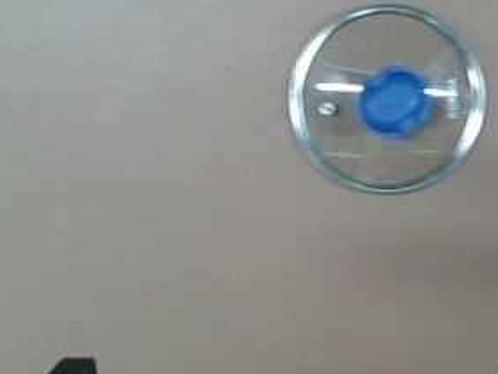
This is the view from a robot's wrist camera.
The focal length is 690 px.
To centre the blue knob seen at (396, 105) in a zoomed-in view, which direction should the image itself be dragged, right or left?
Left
If you stood in front of the camera, facing it, which way, right or left, would you turn your head to look straight at the blue knob?
Left
